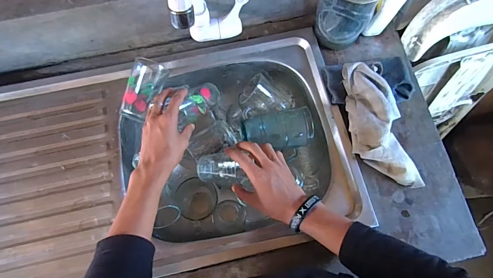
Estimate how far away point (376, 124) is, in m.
0.535
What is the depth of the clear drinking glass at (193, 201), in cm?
62.8
